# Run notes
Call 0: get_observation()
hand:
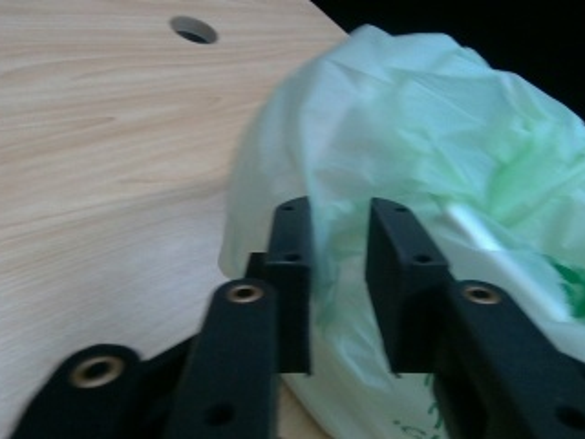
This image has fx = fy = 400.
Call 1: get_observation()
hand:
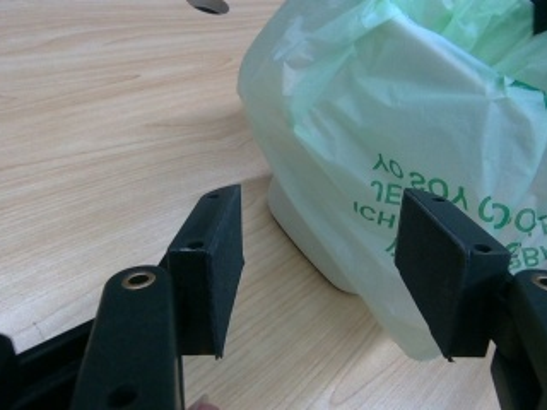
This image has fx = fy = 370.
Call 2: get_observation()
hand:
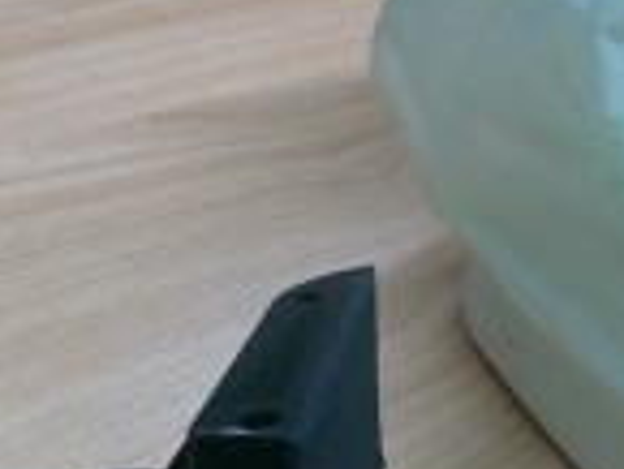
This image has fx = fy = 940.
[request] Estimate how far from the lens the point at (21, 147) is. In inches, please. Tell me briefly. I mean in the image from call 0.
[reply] Maybe 9.8 inches.
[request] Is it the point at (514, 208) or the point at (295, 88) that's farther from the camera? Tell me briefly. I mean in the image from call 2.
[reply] the point at (295, 88)
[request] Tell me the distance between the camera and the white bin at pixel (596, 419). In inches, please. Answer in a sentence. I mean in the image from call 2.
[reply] The camera is 8.8 inches from the white bin at pixel (596, 419).
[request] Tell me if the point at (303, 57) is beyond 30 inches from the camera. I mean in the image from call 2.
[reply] no
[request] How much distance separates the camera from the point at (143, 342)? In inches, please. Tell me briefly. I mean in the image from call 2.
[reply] It's 9.6 inches away.
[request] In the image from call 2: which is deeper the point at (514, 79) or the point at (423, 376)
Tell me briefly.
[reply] The point at (423, 376) is farther.
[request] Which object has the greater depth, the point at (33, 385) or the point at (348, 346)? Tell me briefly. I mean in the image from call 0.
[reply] It's the point at (33, 385).
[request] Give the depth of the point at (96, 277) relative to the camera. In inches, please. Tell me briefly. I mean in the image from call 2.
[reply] Estimated at 10.0 inches.
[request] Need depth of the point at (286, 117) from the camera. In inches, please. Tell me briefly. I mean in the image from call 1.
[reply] Roughly 6.9 inches from the viewpoint.
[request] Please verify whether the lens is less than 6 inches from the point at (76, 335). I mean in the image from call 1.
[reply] yes
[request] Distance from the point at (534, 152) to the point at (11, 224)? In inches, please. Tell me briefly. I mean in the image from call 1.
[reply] roughly 10.0 inches
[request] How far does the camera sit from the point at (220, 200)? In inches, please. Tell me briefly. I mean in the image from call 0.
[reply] 11.3 inches or so.
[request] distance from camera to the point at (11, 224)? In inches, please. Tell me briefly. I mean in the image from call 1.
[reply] It's about 8.2 inches away.
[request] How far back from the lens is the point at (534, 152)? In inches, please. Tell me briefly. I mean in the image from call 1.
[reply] The camera is 5.3 inches from the point at (534, 152).
